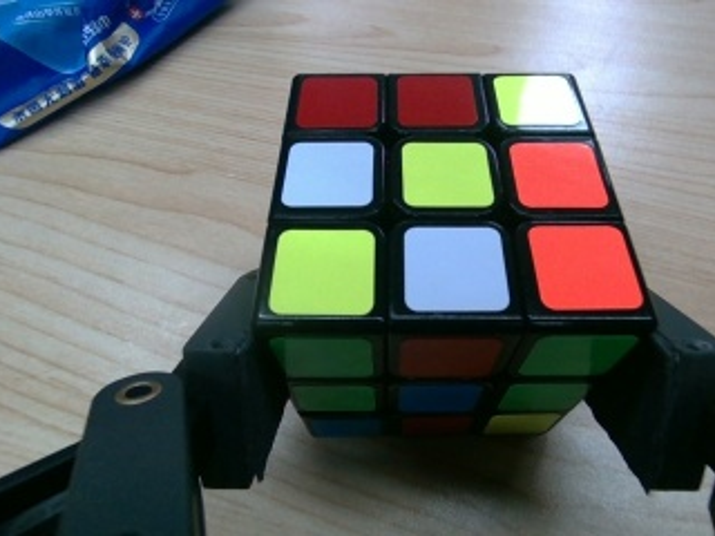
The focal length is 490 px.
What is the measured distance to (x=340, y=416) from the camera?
3.35 inches

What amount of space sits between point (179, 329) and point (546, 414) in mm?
94

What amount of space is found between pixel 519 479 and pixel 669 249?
8.2 centimetres

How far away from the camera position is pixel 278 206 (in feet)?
0.23

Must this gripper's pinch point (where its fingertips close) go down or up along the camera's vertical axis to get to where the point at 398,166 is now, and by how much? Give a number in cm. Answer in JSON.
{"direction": "up", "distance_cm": 2.1}

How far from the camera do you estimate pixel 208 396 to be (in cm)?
6.6

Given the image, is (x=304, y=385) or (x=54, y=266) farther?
(x=54, y=266)

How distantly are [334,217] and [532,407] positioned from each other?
4.7 cm

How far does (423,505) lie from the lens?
0.10m

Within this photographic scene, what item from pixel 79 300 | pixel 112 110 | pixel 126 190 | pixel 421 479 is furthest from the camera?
pixel 112 110

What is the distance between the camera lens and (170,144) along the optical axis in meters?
0.17

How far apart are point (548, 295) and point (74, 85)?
0.608 ft

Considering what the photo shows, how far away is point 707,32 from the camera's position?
0.19 meters

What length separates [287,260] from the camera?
6.4 cm

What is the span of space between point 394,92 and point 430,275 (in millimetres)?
35

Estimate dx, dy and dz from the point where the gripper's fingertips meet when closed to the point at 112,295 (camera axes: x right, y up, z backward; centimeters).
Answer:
(-8.4, -0.1, -2.8)

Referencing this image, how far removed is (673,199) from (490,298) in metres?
0.12

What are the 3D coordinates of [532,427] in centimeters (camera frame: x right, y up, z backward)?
(3.7, -3.4, -9.9)

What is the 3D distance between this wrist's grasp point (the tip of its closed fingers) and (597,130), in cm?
10.1

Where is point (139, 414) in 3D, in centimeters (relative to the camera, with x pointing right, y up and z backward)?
(-2.6, -1.7, -5.9)

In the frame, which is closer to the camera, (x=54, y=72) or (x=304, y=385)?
(x=304, y=385)

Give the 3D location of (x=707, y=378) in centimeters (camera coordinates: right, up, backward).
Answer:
(4.5, -1.4, -6.0)

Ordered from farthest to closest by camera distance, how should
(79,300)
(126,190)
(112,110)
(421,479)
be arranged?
1. (112,110)
2. (126,190)
3. (79,300)
4. (421,479)

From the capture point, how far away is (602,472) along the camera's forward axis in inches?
4.11

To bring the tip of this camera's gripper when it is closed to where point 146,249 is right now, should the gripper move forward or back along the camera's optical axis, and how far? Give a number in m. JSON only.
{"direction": "forward", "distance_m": 0.035}

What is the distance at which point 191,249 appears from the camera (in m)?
0.15

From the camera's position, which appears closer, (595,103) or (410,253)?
(410,253)
